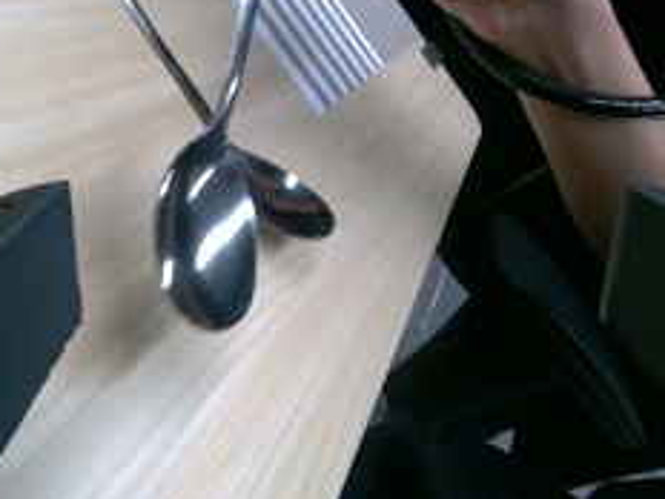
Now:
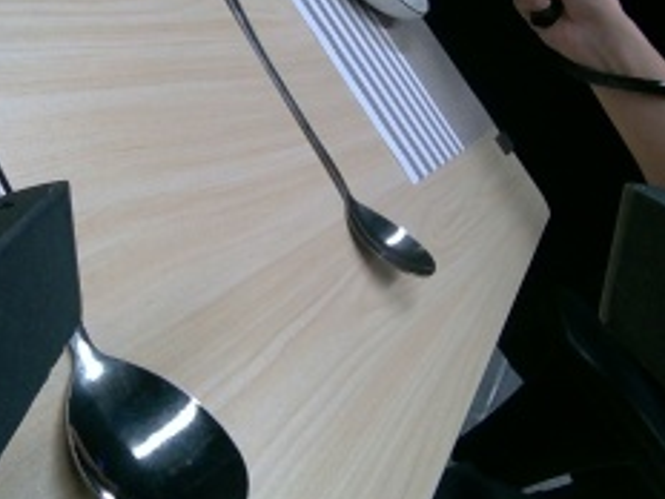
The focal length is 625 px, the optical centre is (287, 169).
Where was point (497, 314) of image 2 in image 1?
[418, 258]
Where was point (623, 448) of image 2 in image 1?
[558, 373]
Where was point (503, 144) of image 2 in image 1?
[430, 56]
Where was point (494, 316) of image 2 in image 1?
[418, 257]
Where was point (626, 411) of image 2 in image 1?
[561, 336]
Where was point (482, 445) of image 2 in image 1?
[417, 377]
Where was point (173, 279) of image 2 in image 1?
out of view
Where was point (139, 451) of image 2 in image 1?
out of view
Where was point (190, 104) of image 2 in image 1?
out of view
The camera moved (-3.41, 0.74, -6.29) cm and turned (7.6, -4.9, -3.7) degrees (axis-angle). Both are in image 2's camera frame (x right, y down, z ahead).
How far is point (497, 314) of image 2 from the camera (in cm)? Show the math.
Match in image 1: (418, 258)
Lens distortion: small
With the camera's turn undone = (418, 258) rotated by (-7.6, 4.9, 3.7) degrees = (471, 358)
Disparity in y = 358 − 314 = 44 px
Pixels from centre = 358 − 169 = 189 px
Depth = (focal length × move down − pixels from centre × move ahead) / disparity = (625 × 0.74 − 189 × (-6.29)) / 44 = (462.5 − (-1188.81)) / 44 = 1651.31 / 44 = 37.5 cm
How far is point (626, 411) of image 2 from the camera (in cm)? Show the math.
Match in image 1: (561, 336)
Lens distortion: small
With the camera's turn undone = (561, 336) rotated by (-7.6, 4.9, 3.7) degrees = (628, 459)
Disparity in y = 459 − 411 = 48 px
Pixels from centre = 459 − 169 = 290 px
Depth = (focal length × move down − pixels from centre × move ahead) / disparity = (625 × 0.74 − 290 × (-6.29)) / 48 = (462.5 − (-1824.1)) / 48 = 2286.6 / 48 = 47.6 cm
